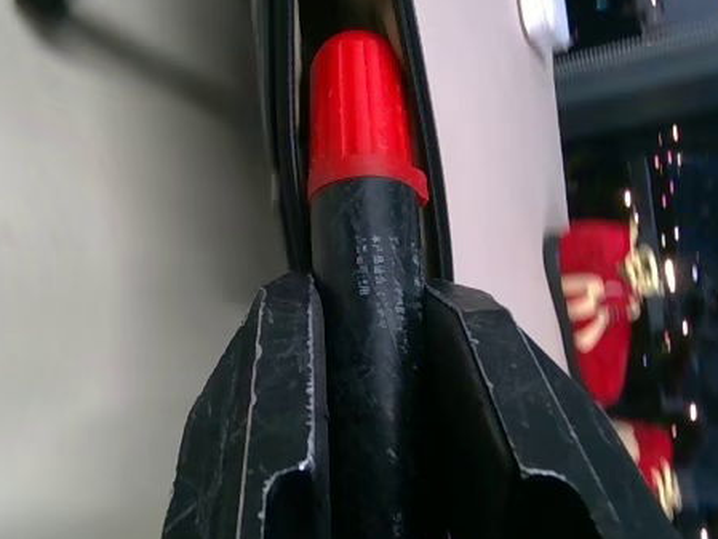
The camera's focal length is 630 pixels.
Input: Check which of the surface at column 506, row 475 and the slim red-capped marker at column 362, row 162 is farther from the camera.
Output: slim red-capped marker at column 362, row 162
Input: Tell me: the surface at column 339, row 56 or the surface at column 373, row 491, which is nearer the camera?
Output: surface at column 373, row 491
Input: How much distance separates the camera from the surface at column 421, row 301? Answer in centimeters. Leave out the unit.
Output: 9.1
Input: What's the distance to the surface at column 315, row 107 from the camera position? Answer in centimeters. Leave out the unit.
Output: 10.9
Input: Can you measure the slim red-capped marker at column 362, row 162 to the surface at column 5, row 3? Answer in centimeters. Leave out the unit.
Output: 8.7
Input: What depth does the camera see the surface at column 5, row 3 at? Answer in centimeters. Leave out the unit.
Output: 12.3
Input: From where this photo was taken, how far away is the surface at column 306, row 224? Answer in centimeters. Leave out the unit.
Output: 10.8
